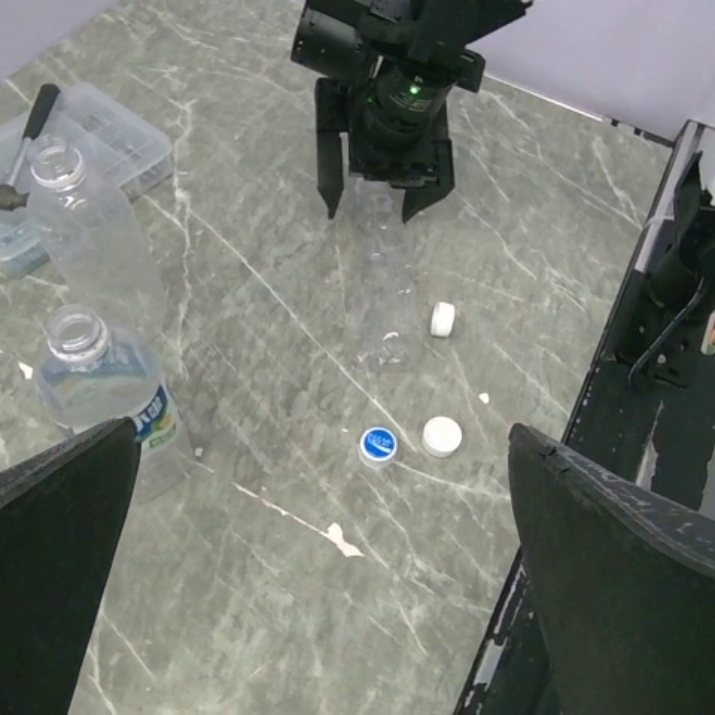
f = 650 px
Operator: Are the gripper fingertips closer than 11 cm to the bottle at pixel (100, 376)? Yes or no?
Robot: no
